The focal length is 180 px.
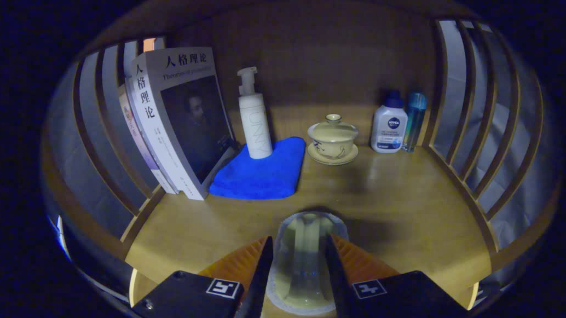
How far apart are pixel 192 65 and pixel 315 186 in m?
0.294

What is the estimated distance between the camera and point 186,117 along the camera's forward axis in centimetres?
22.4

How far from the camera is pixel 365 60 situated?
0.754 ft

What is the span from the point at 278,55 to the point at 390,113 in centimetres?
22.3

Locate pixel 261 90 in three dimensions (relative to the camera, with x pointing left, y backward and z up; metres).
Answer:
(0.042, -0.301, 0.145)

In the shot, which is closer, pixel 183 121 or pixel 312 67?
pixel 183 121

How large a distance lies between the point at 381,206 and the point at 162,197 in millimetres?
368

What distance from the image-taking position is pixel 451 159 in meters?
0.198

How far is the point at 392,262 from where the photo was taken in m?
0.121

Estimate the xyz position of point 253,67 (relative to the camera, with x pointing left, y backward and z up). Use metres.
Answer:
(0.055, -0.256, 0.176)

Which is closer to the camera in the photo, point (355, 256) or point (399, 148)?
point (355, 256)

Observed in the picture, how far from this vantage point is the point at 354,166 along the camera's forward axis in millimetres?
278

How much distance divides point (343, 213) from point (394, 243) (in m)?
0.078

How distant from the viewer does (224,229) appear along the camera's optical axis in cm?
20.0

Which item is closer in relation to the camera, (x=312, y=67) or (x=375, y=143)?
(x=312, y=67)

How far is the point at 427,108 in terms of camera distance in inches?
9.73

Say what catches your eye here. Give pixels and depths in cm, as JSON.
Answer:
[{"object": "white pump bottle", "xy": [253, 116], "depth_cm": 28.9}, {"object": "blue cloth", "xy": [262, 168], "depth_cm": 26.9}, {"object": "wooden counter", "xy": [402, 198], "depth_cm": 19.5}, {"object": "lidded teacup", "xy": [333, 139], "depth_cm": 25.2}]

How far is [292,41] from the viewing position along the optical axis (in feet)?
0.764
